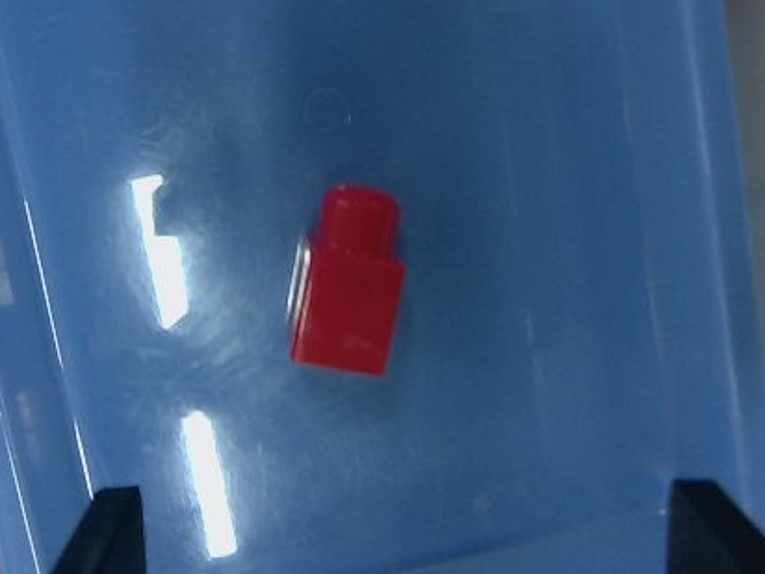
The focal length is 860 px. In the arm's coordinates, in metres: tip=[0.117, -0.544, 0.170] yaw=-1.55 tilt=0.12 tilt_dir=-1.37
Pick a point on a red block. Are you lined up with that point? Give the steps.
Red block: pixel (348, 305)
Going straight down, the gripper lands at: (332, 339)
Error right in the image ~ 0.005 m
Error up in the image ~ 0.011 m
Image right, in the arm's axes = (cos(yaw), sin(yaw)) = (cos(-1.55), sin(-1.55)) = (0.021, -1.000)
Image up, in the arm's axes = (-sin(yaw), cos(yaw)) = (1.000, 0.021)
Move = error right * image right + error up * image up = 0.005 * (0.021, -1.000) + 0.011 * (1.000, 0.021) = (0.011, -0.005) m
Goal = tip + move = (0.117, -0.544) + (0.011, -0.005) = (0.128, -0.549) m
Distance to move = sqrt(0.011**2 + (-0.005)**2) = 0.012 m
Lined up (within 0.02 m)? 0.012 < 0.02, so yes
